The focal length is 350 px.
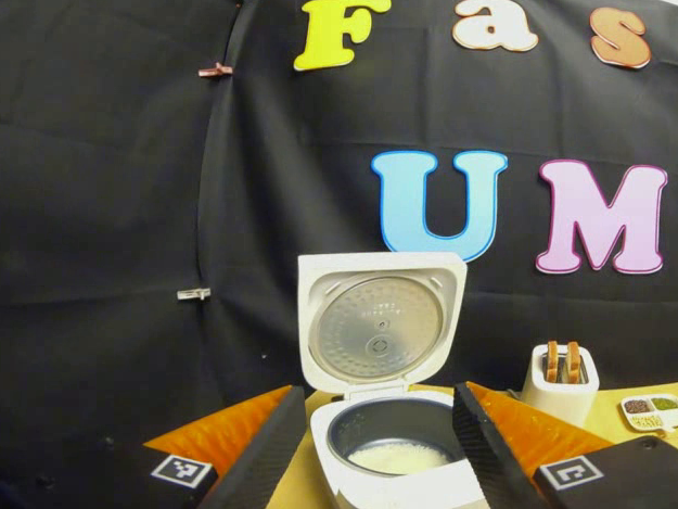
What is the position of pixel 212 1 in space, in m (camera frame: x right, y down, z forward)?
(-0.475, -0.958, 0.830)

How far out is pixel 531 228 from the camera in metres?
0.733

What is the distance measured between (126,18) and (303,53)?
0.558 meters

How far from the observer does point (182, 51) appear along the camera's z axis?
2.620 ft

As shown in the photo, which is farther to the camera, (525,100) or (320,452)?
(525,100)

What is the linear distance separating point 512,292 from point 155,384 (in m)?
0.975

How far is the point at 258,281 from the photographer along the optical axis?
98.3cm

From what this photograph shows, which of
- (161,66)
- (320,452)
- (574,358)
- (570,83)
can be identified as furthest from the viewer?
(161,66)

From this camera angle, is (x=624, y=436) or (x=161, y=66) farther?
(x=161, y=66)

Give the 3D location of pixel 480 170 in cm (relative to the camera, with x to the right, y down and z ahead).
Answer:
(33.5, -22.4, 75.6)

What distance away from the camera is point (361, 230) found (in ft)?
2.861

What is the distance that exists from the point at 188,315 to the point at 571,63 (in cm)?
132.6

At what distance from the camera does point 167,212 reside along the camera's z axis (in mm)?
866

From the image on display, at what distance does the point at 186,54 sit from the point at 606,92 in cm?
120.3

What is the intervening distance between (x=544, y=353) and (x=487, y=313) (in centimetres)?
21.3

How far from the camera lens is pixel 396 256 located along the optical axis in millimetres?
452

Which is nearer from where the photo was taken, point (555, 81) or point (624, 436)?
point (624, 436)

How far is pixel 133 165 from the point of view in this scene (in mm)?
747

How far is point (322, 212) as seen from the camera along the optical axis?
89.5 cm

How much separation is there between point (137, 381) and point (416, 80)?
1.163m

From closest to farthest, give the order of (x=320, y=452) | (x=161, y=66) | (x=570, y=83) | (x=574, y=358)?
1. (x=320, y=452)
2. (x=574, y=358)
3. (x=570, y=83)
4. (x=161, y=66)

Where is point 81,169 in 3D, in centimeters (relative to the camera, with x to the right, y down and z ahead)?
(-59.6, -19.9, 61.3)

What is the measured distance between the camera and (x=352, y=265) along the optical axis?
1.401 ft
